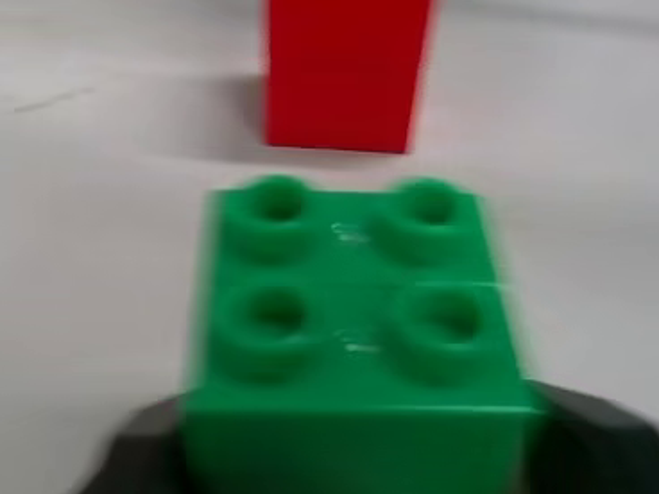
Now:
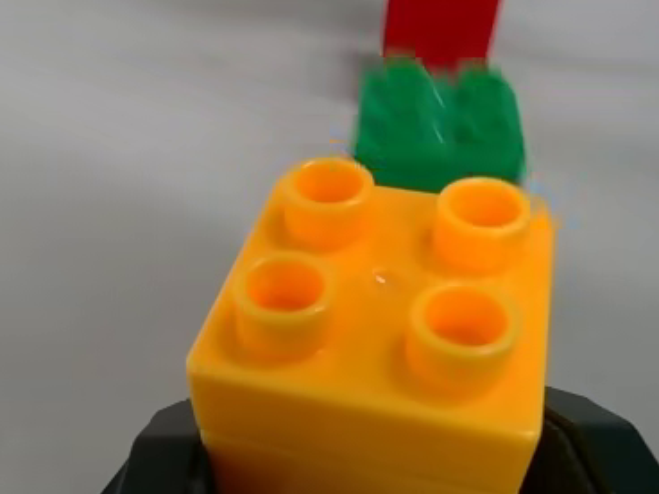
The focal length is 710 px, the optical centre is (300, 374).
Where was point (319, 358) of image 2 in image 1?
moved
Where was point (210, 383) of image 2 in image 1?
moved
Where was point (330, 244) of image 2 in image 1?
moved
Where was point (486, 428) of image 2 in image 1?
moved
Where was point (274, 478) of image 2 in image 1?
moved
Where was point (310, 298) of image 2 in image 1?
moved
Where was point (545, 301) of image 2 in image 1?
moved
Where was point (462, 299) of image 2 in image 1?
moved
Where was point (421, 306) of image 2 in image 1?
moved
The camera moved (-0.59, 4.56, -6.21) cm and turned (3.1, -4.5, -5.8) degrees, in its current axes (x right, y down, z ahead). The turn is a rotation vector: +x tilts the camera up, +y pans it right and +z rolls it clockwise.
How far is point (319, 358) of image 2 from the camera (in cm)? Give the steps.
Same point in image 1: it moved, so can't triangulate
Depth: about 7.1 cm
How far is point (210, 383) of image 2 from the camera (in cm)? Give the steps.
Same point in image 1: it moved, so can't triangulate
Depth: about 7.1 cm
